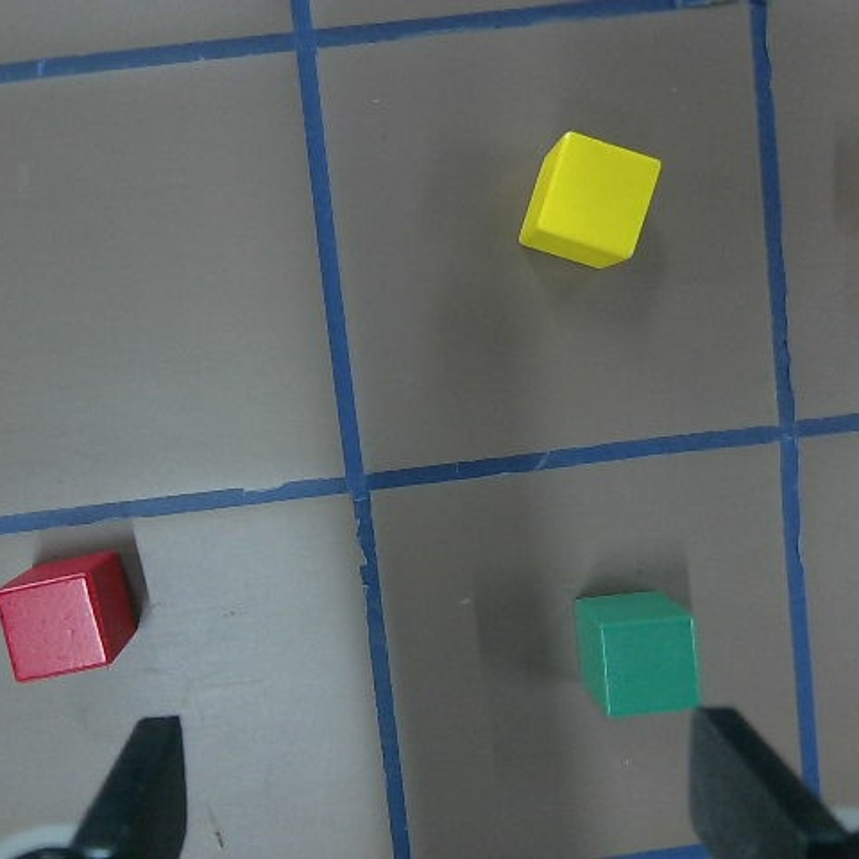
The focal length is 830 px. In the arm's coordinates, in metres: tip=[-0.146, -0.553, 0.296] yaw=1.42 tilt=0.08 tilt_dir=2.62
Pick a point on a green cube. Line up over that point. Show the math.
Green cube: pixel (634, 636)
Where the gripper would land: (377, 517)
Offset right in the image ≈ 0.126 m
Offset up in the image ≈ -0.057 m
Image right, in the arm's axes = (cos(yaw), sin(yaw)) = (cos(1.42), sin(1.42)) = (0.150, 0.989)
Image up, in the arm's axes = (-sin(yaw), cos(yaw)) = (-0.989, 0.150)
Move = offset right × image right + offset up × image up = 0.126 × (0.150, 0.989) + (-0.057) × (-0.989, 0.150) = (0.075, 0.116) m
New position = tip + move = (-0.146, -0.553) + (0.075, 0.116) = (-0.071, -0.437) m
Length of the move = √(0.075² + 0.116²) = 0.138 m
Already lined up (within 0.02 m)? 0.138 ≥ 0.02, so no
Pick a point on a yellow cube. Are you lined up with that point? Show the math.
Yellow cube: pixel (586, 213)
Where the gripper would land: (377, 517)
Offset right in the image ≈ 0.101 m
Offset up in the image ≈ 0.152 m
Image right, in the arm's axes = (cos(yaw), sin(yaw)) = (cos(1.42), sin(1.42)) = (0.150, 0.989)
Image up, in the arm's axes = (-sin(yaw), cos(yaw)) = (-0.989, 0.150)
Move = offset right × image right + offset up × image up = 0.101 × (0.150, 0.989) + 0.152 × (-0.989, 0.150) = (-0.135, 0.123) m
New position = tip + move = (-0.146, -0.553) + (-0.135, 0.123) = (-0.281, -0.430) m
Length of the move = √((-0.135)² + 0.123²) = 0.183 m
Lined up (within 0.02 m)? 0.183 ≥ 0.02, so no
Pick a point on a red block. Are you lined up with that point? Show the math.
Red block: pixel (68, 621)
Where the gripper would land: (377, 517)
Offset right in the image ≈ -0.154 m
Offset up in the image ≈ -0.042 m
Image right, in the arm's axes = (cos(yaw), sin(yaw)) = (cos(1.42), sin(1.42)) = (0.150, 0.989)
Image up, in the arm's axes = (-sin(yaw), cos(yaw)) = (-0.989, 0.150)
Move = offset right × image right + offset up × image up = -0.154 × (0.150, 0.989) + (-0.042) × (-0.989, 0.150) = (0.018, -0.159) m
New position = tip + move = (-0.146, -0.553) + (0.018, -0.159) = (-0.128, -0.712) m
Length of the move = √(0.018² + (-0.159)²) = 0.160 m
Lined up (within 0.02 m)? 0.160 ≥ 0.02, so no
